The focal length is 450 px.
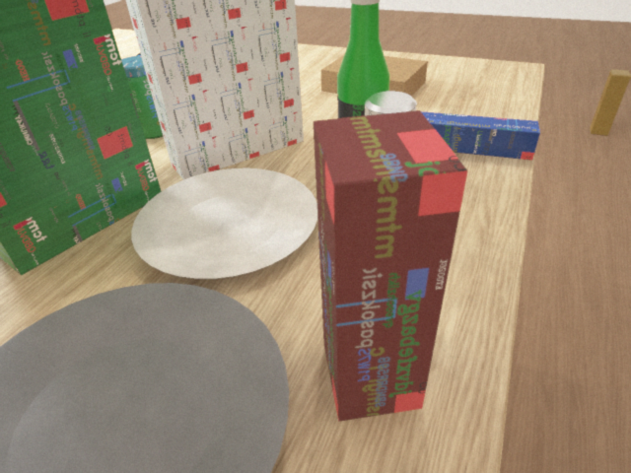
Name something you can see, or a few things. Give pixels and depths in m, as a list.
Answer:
- box (384, 254): 0.238 m
- plate (225, 223): 0.531 m

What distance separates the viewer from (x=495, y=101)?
783 mm

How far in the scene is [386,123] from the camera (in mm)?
254

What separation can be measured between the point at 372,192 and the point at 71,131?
387 millimetres

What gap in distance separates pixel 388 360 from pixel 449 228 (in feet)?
0.357

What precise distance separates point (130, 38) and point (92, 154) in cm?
86.6

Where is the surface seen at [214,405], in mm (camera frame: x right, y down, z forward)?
(-77, 130, 347)

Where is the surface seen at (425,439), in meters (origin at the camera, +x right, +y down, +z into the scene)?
(0.078, 0.145, 0.323)

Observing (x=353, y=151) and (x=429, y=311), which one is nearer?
(x=353, y=151)

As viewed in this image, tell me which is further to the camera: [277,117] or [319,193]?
[277,117]

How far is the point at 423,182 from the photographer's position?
21.3 cm

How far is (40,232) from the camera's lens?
1.571 feet

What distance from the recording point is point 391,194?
0.215 meters

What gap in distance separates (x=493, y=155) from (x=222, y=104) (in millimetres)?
377

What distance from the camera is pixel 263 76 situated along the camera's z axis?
60.2 cm

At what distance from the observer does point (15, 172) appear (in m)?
0.438

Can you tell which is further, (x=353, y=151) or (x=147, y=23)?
(x=147, y=23)

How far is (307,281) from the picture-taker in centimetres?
45.5
